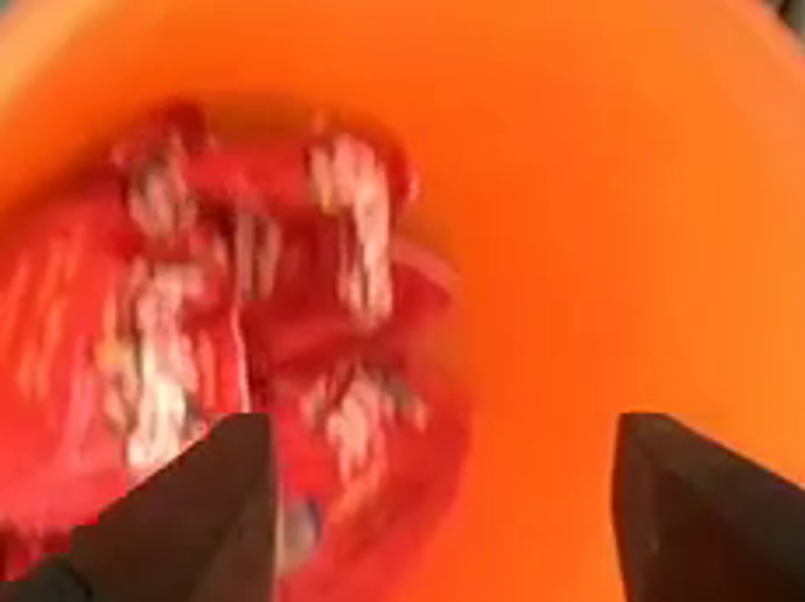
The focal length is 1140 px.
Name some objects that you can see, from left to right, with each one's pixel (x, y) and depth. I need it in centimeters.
- red snack package: [152, 162], 26.3 cm
- red snack package: [334, 201], 26.4 cm

